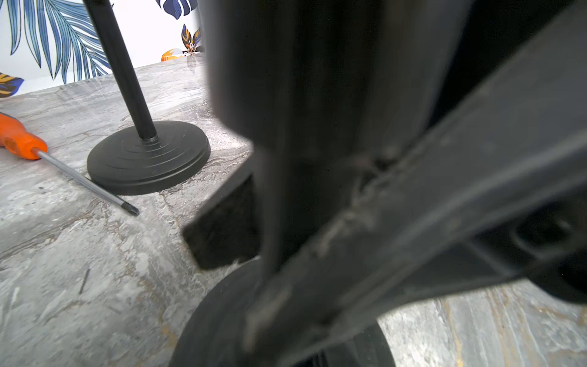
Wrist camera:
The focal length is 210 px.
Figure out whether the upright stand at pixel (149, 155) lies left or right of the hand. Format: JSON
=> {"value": "left"}
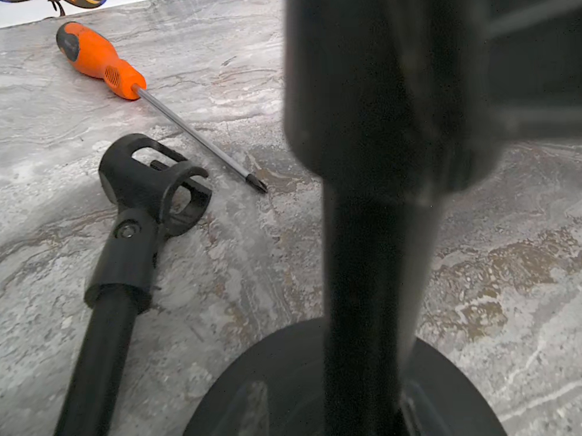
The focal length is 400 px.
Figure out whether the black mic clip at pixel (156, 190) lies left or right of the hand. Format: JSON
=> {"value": "left"}
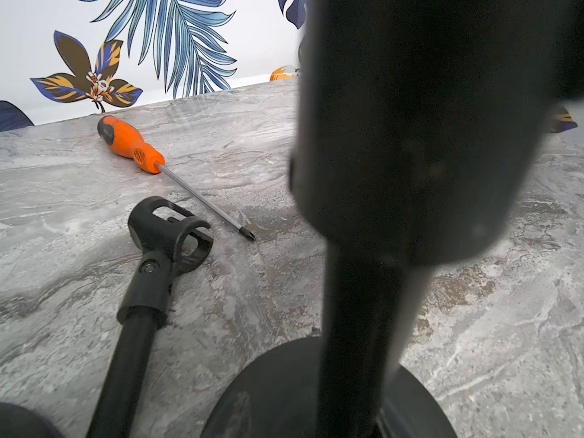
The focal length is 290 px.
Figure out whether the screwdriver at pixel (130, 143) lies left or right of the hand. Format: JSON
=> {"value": "left"}
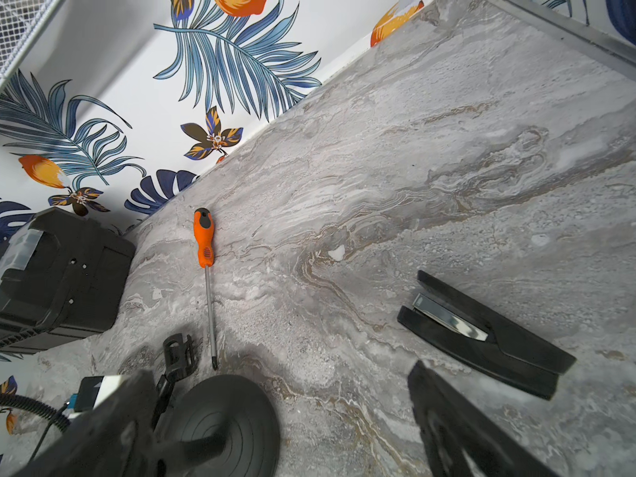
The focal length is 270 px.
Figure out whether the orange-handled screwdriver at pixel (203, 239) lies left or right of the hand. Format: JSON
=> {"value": "left"}
